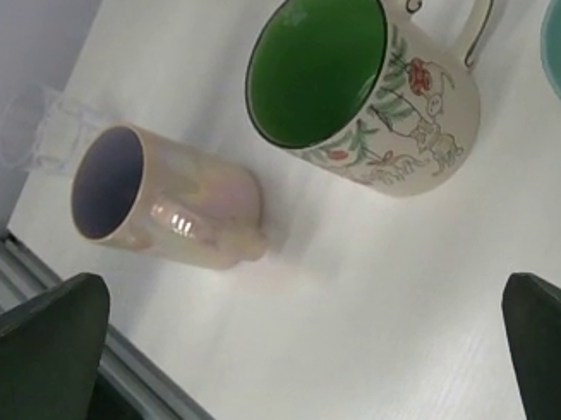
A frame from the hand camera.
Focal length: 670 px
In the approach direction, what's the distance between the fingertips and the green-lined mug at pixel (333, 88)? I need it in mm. approximately 262 millimeters
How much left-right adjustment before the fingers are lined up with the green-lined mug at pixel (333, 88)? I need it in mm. 13 millimeters right
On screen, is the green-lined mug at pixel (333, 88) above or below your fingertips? above
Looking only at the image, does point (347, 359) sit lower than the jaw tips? yes
